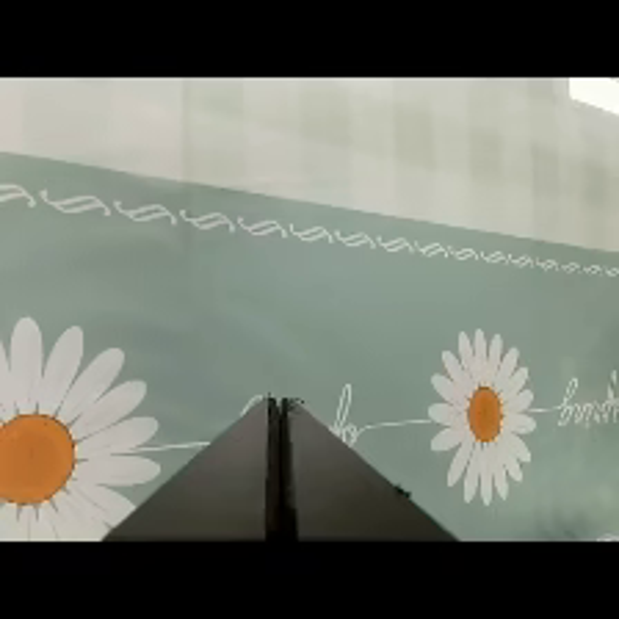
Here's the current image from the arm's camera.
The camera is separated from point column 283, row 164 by 38.1 cm.
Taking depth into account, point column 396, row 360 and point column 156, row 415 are 16.8 cm apart.
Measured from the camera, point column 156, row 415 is 32.1 cm away.
